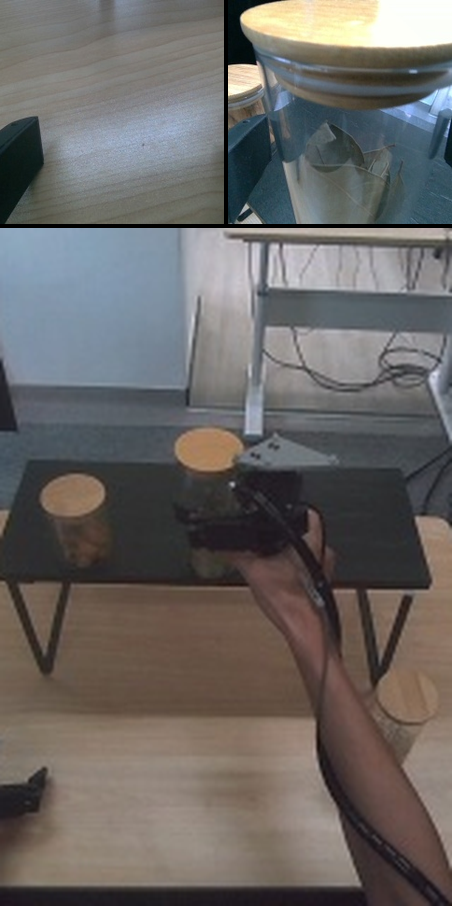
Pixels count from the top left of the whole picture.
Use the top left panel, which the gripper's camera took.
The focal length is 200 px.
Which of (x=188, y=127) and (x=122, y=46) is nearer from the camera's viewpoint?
(x=188, y=127)

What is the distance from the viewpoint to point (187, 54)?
127mm

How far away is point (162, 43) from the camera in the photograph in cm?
13.2

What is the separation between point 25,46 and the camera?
0.133m

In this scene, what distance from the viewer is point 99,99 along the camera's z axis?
114 mm

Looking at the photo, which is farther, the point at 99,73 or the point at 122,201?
the point at 99,73

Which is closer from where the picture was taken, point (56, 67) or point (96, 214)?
point (96, 214)

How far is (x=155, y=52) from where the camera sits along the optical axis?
128 mm

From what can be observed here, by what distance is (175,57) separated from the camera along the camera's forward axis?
126 millimetres

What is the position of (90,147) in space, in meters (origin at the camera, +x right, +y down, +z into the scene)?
(-0.010, 0.018, 0.102)

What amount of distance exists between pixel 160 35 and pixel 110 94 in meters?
0.057

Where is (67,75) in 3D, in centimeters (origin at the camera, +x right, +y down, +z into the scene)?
(-2.6, -2.2, 12.2)

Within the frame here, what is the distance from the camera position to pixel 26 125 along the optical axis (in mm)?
76

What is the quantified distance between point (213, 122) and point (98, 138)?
6.2cm

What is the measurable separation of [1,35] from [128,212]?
0.135 m

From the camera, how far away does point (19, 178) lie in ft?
0.231

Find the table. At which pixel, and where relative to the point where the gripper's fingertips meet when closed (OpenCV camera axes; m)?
(127,84), offset (-0.005, -0.022, 0.006)
